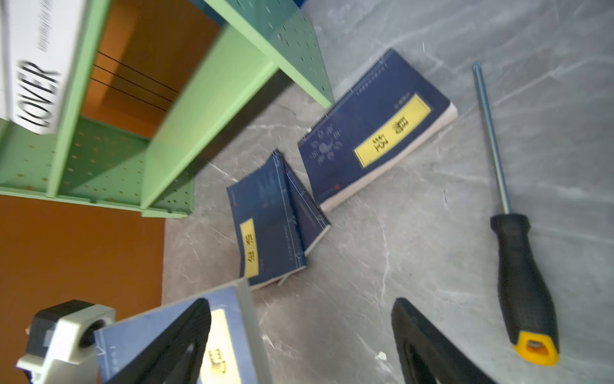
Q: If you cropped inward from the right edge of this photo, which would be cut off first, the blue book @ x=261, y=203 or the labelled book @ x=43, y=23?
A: the blue book
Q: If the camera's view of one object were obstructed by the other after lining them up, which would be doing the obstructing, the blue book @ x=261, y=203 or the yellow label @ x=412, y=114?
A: the yellow label
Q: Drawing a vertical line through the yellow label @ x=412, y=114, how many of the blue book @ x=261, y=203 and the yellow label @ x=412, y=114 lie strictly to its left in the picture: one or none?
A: one
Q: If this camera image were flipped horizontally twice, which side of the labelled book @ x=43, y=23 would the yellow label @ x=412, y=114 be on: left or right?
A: right
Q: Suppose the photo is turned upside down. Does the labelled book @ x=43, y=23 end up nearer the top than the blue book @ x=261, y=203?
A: no
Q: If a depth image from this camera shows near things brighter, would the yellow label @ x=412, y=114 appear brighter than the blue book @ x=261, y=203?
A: yes
